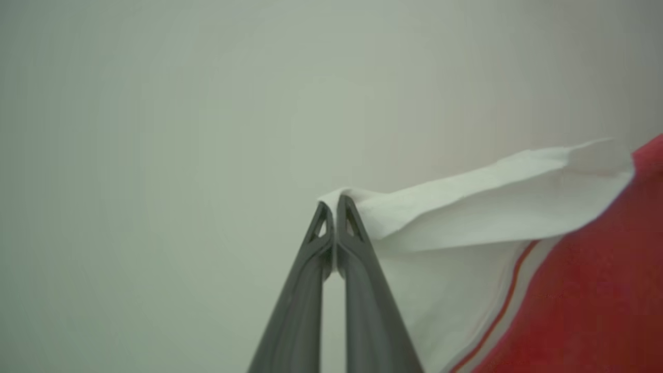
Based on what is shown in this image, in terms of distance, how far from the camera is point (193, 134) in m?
0.324

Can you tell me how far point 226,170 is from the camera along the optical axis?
0.330m

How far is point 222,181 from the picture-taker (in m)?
0.330

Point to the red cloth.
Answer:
(585, 306)

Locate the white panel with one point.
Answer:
[465,207]
